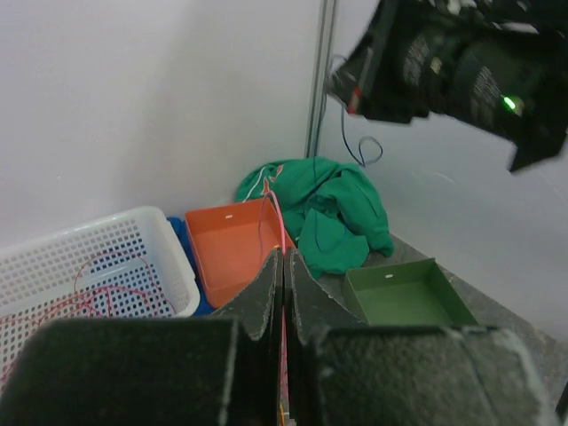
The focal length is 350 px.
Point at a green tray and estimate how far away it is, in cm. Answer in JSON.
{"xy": [413, 293], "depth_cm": 67.7}
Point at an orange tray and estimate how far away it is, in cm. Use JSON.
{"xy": [224, 232], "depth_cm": 75.7}
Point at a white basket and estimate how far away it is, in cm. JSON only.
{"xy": [115, 250], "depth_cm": 63.9}
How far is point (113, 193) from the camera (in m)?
0.65
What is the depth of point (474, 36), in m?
0.20
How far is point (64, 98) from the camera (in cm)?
51.5
